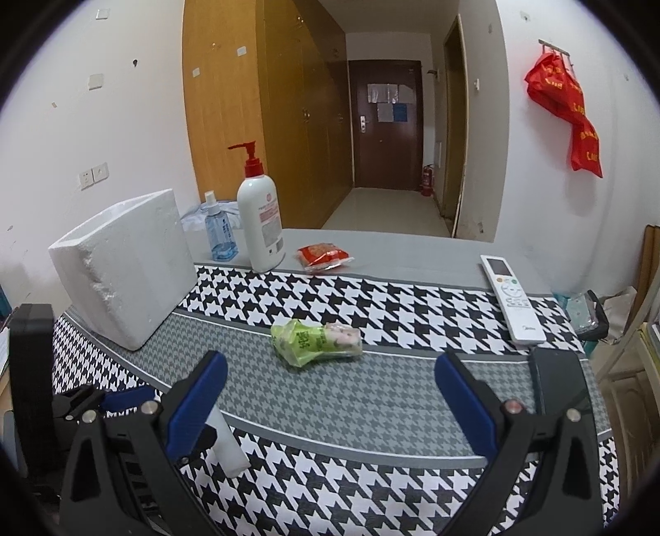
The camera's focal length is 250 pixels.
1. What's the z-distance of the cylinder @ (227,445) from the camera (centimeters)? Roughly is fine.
16 cm
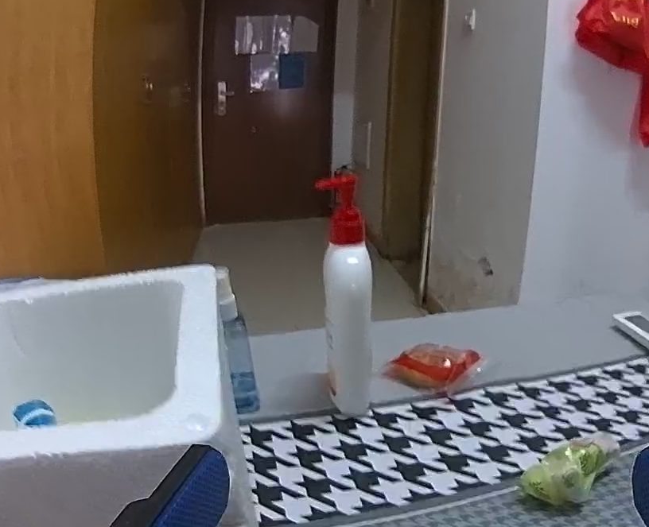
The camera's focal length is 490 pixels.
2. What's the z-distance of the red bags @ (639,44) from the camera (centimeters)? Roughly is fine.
111 cm
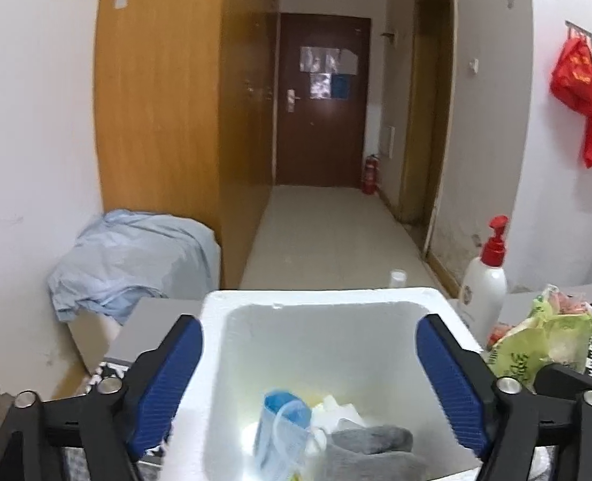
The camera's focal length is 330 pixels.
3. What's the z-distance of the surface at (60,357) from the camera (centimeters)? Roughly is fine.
99 cm
